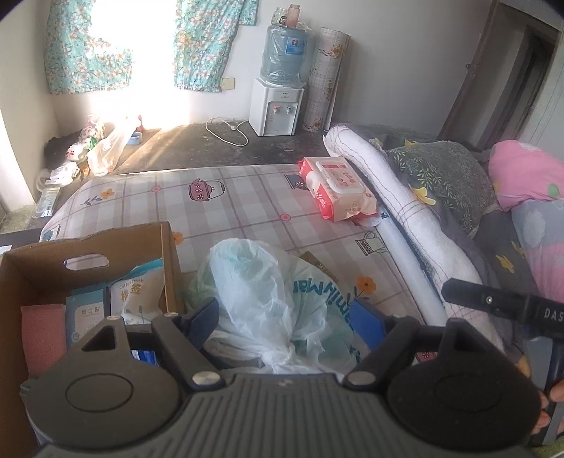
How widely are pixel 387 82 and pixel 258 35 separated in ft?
3.43

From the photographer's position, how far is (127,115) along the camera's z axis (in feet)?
4.59

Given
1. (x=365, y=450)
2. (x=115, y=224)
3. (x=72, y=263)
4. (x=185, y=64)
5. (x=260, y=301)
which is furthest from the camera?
(x=185, y=64)

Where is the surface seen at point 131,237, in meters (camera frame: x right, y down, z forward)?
(-0.197, -0.001, 0.299)

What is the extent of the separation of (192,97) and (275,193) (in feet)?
4.60

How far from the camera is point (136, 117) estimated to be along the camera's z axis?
1.42 metres

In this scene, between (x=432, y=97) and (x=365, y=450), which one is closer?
(x=365, y=450)

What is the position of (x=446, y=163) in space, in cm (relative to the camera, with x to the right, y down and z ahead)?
(44.0, -20.4, 59.9)

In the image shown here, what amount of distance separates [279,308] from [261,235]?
22.9 cm

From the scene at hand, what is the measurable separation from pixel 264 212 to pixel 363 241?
19.8 cm

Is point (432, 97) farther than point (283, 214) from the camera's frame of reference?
Yes

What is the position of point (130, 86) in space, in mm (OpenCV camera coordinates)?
(-983, -973, 1260)

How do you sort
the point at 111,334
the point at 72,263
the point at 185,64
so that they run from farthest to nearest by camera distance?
the point at 185,64
the point at 72,263
the point at 111,334

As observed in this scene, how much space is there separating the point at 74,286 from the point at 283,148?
4.743 ft

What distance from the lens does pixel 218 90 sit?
1.50 metres

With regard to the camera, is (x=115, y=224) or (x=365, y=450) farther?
(x=115, y=224)

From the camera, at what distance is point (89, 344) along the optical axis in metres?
0.07

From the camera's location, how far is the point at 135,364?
0.06 m

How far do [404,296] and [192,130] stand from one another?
1643mm

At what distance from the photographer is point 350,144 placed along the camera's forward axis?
579 mm

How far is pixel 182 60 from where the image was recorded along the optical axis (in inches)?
49.76

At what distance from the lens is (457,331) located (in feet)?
0.25

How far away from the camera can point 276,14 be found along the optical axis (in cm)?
112.9
